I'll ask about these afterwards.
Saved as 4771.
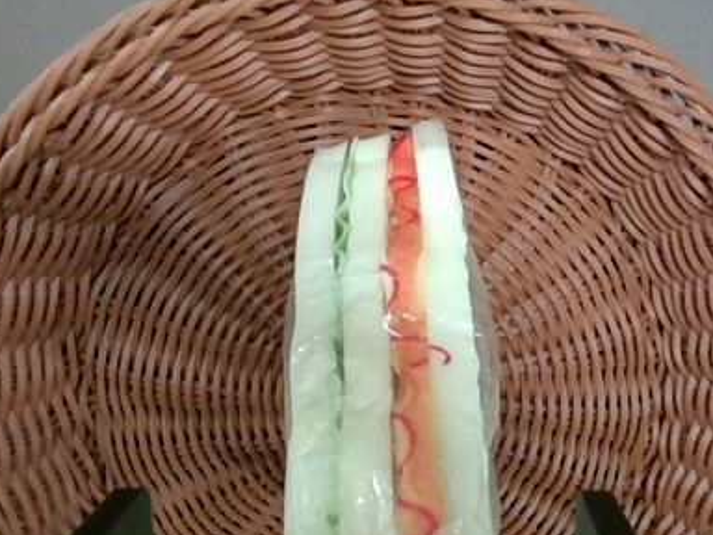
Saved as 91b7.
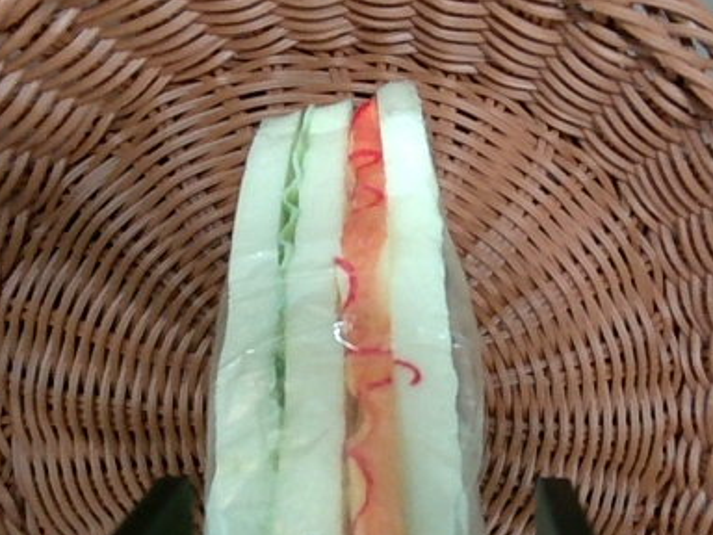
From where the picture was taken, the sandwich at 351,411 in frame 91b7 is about 13.8 cm away.
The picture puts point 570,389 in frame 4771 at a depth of 26.0 cm.
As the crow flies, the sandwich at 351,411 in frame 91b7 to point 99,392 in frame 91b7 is 12.7 cm.
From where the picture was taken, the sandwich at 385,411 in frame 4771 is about 17.4 cm away.
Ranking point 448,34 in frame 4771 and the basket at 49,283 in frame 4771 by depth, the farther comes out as the basket at 49,283 in frame 4771.
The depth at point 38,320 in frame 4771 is 25.7 cm.
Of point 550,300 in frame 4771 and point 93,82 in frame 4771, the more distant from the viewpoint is point 550,300 in frame 4771.
